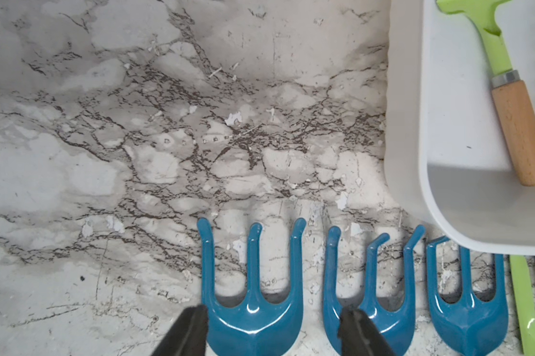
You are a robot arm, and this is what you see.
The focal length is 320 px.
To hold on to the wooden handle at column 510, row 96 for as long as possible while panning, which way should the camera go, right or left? right
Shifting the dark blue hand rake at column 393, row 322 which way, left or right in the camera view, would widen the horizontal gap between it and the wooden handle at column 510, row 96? left
